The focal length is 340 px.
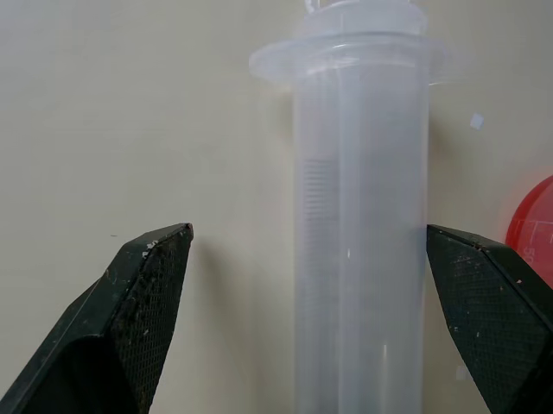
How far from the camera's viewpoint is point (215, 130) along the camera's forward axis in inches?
4.28

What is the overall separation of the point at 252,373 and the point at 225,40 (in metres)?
0.107

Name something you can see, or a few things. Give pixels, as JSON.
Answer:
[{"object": "clear barrel", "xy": [359, 284]}]

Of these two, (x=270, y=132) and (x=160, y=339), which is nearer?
(x=160, y=339)

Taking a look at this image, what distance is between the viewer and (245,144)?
0.360ft

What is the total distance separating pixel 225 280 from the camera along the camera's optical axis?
0.109m

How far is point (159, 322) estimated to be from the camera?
7.5 cm

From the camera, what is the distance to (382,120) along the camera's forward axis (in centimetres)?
8.7

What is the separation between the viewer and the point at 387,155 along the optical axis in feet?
0.287

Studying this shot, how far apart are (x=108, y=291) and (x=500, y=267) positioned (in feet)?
0.248

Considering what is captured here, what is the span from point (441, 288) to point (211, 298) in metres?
0.067

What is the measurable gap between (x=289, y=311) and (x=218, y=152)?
2.23 inches

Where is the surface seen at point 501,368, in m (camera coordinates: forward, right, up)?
(0.065, 0.043, -0.031)

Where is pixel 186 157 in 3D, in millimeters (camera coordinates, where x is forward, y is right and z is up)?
(108, -29, 16)

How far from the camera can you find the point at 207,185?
0.358ft

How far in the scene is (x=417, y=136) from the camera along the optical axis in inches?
3.69

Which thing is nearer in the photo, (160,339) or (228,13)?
(160,339)
